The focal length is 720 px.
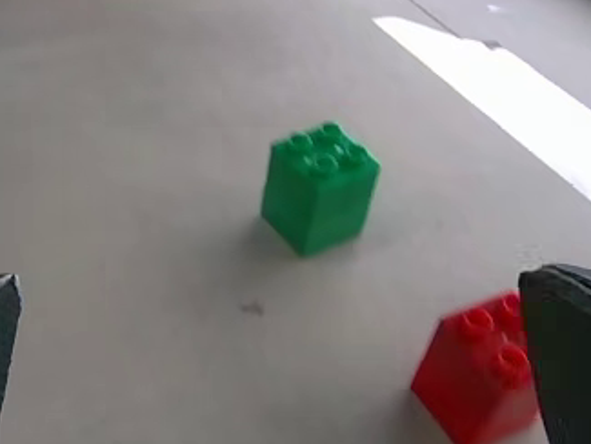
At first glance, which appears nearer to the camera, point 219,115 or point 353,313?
point 353,313

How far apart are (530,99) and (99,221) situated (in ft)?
0.765

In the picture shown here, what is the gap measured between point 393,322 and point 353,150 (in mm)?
64

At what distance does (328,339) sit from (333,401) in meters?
0.025

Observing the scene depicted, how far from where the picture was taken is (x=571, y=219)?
0.317 m

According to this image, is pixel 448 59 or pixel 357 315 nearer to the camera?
pixel 357 315

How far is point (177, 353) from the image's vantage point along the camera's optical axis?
0.237 m

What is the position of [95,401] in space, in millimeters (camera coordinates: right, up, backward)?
(-63, -56, -218)

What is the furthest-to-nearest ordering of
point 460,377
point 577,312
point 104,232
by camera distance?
point 104,232 > point 460,377 > point 577,312

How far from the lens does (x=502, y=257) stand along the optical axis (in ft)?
0.963

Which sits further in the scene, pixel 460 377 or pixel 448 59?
pixel 448 59

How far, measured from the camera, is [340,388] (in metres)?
0.236

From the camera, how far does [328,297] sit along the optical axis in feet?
0.868

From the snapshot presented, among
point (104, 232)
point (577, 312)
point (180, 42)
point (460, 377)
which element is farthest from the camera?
point (180, 42)

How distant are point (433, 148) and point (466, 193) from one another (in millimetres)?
31

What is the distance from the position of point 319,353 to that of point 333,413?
23 millimetres

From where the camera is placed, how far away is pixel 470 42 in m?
0.417

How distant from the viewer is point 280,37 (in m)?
0.391

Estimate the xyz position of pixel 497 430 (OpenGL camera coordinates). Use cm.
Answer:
(5.9, -6.2, -21.8)

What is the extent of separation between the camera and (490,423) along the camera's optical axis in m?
0.211

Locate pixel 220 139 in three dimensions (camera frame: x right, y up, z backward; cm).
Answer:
(-3.4, 3.7, -32.0)

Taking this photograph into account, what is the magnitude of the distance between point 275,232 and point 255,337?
52 millimetres

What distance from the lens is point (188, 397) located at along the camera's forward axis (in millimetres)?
225
